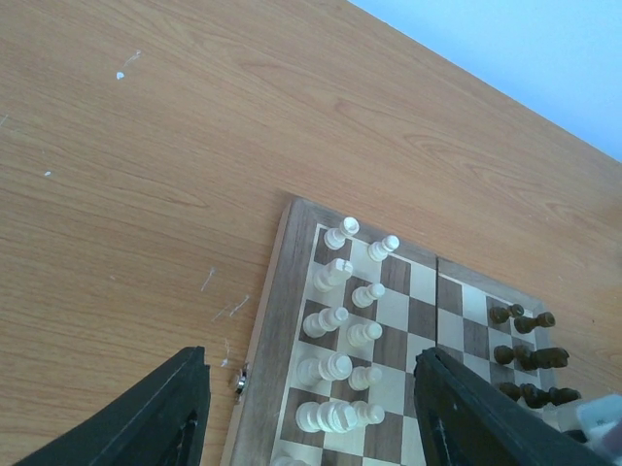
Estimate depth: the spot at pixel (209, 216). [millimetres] That's 296 mm.
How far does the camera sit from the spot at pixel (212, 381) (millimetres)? The camera is 249 mm from the spot at pixel (212, 381).
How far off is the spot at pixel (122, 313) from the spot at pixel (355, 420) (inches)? 6.2 in
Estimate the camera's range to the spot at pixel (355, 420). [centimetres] That's 19.7 cm.
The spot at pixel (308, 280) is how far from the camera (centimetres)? 28.2 cm or so.
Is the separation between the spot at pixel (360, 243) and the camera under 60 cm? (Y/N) Y
